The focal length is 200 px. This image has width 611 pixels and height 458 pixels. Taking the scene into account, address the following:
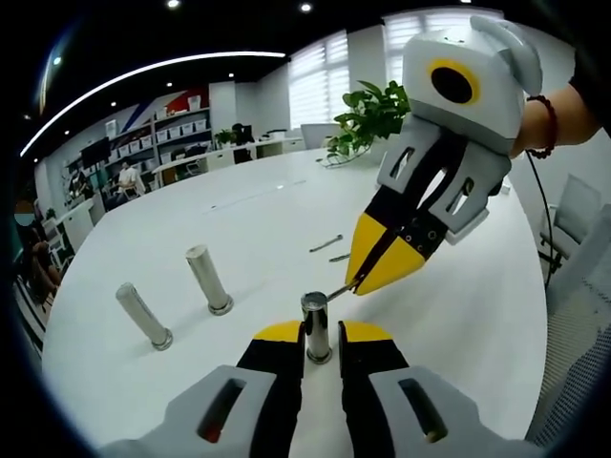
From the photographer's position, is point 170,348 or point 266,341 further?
point 170,348

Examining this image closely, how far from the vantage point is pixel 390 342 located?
7.7cm

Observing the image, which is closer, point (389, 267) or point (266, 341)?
point (266, 341)

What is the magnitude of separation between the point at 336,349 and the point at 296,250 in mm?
141

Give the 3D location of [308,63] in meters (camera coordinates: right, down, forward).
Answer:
(-0.176, -3.346, 2.974)

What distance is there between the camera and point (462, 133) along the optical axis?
9.1cm

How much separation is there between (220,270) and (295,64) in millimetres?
4776

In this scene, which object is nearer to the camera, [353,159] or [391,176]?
[391,176]

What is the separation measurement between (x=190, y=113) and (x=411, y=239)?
5577mm

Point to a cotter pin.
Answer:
[342,289]

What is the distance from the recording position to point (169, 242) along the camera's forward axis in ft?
0.919

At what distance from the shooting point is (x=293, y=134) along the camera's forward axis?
3.761m

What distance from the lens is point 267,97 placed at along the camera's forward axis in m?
4.372

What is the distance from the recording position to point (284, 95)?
3.851m

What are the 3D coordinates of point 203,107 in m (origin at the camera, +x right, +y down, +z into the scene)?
(-2.935, -3.221, 3.868)

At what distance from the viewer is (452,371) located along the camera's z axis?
9.7 cm

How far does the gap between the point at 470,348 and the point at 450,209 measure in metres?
0.120

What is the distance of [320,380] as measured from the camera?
111 millimetres
